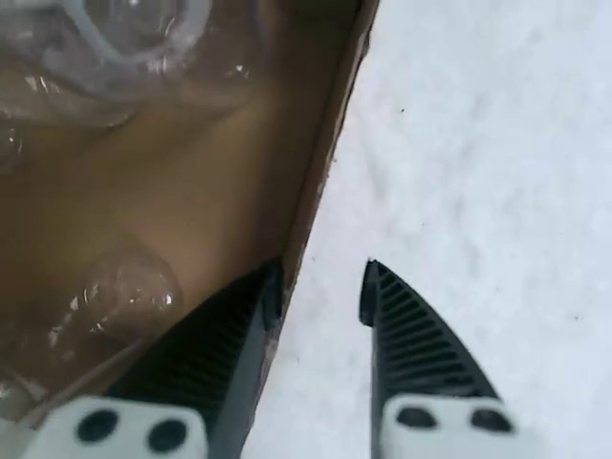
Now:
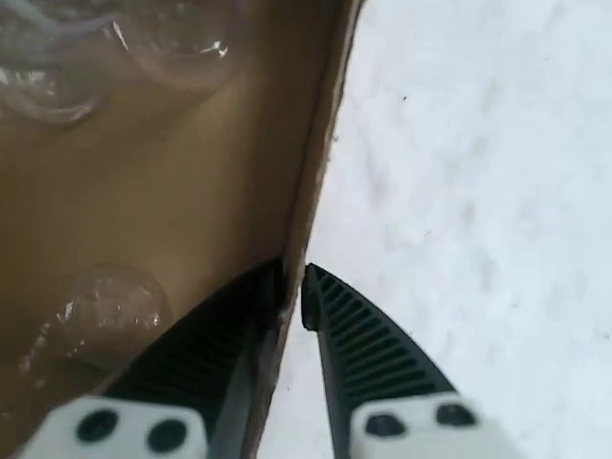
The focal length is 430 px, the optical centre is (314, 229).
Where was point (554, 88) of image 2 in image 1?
[535, 99]
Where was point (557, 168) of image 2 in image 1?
[538, 170]
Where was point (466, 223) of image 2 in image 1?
[457, 217]
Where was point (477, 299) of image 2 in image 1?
[466, 284]
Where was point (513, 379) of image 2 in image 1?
[497, 355]
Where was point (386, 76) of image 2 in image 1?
[388, 88]
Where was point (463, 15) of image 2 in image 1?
[455, 36]
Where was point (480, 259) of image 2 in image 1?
[469, 249]
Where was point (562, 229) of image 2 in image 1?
[542, 222]
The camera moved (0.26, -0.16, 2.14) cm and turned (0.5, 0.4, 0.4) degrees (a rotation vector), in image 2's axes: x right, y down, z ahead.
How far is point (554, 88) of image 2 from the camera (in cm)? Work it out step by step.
Match in image 1: (535, 99)
Lens distortion: small
Corrected for the turn = (535, 99) rotated by (-0.5, -0.4, -0.4) degrees = (530, 102)
Disparity in x = 530 - 554 = -24 px
Pixels from centre = 530 - 314 = 216 px
Depth = (focal length * move right - pixels from centre * move ahead) / disparity = (430 * 0.26 - 216 * 2.14) / (-24) = (111.8 - 462.24) / (-24) = -350.44 / (-24) = 14.6 cm
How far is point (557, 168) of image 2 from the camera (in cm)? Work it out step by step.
Match in image 1: (538, 170)
Lens distortion: small
Corrected for the turn = (538, 170) rotated by (-0.5, -0.4, -0.4) degrees = (534, 172)
Disparity in x = 534 - 557 = -23 px
Pixels from centre = 534 - 314 = 220 px
Depth = (focal length * move right - pixels from centre * move ahead) / disparity = (430 * 0.26 - 220 * 2.14) / (-23) = (111.8 - 470.8) / (-23) = -359 / (-23) = 15.6 cm
